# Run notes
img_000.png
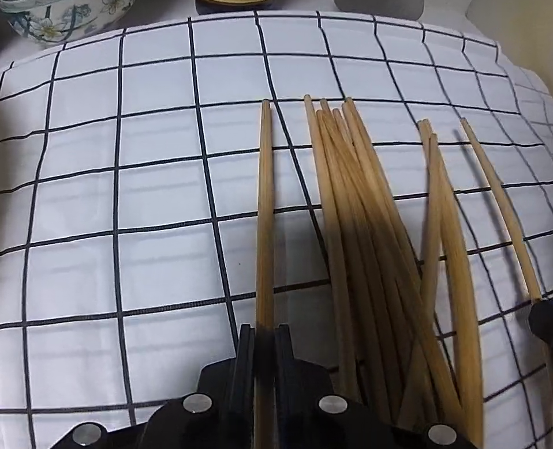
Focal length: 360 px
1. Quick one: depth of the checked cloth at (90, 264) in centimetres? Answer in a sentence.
The camera sees the checked cloth at (90, 264) at a depth of 14.3 cm.
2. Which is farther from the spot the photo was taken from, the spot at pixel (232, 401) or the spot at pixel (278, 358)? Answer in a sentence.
Depth comparison of the spot at pixel (232, 401) and the spot at pixel (278, 358): the farther is the spot at pixel (278, 358).
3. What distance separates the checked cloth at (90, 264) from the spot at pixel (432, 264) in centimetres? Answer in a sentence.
The actual distance between the checked cloth at (90, 264) and the spot at pixel (432, 264) is close to 16.3 cm.
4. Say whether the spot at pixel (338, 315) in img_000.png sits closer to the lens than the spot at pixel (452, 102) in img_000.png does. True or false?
True.
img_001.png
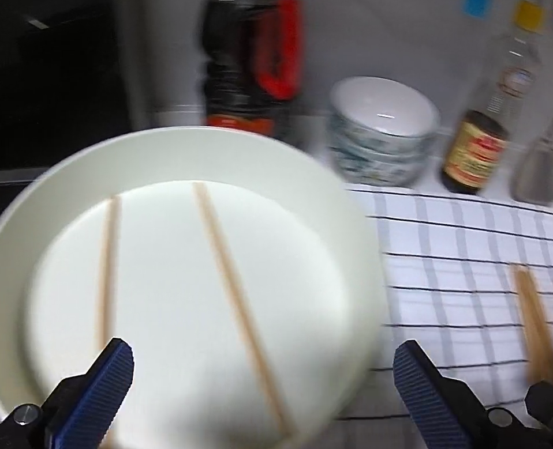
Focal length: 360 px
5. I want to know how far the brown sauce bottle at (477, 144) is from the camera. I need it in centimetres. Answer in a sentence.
The distance between the lens and the brown sauce bottle at (477, 144) is 35.4 cm.
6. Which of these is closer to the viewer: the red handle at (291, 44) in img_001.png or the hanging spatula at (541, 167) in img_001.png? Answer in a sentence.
The nearer to the camera, of the red handle at (291, 44) in img_001.png and the hanging spatula at (541, 167) in img_001.png, is the red handle.
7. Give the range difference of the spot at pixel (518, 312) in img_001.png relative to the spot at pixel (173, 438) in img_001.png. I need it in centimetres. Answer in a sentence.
Along the viewing axis, the spot at pixel (518, 312) in img_001.png lies beyond the spot at pixel (173, 438) in img_001.png by 11.2 cm.
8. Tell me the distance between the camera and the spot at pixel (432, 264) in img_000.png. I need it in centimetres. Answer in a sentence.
Along the camera's viewing axis, the spot at pixel (432, 264) in img_000.png is 16.5 cm out.
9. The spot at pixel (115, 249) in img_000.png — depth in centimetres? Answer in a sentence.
The distance from the camera to the spot at pixel (115, 249) in img_000.png is 14.9 cm.
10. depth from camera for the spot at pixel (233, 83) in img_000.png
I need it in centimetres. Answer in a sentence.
The spot at pixel (233, 83) in img_000.png appears at a camera distance of 20.8 cm.
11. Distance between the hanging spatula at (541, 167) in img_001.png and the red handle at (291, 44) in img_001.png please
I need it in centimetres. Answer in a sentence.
The estimated distance from the red handle at (291, 44) in img_001.png to the hanging spatula at (541, 167) in img_001.png is 36.1 cm.
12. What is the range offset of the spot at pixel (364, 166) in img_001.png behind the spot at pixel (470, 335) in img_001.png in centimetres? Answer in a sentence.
The distance from the camera to the spot at pixel (364, 166) in img_001.png minus the distance to the spot at pixel (470, 335) in img_001.png comes out to 7.7 cm.
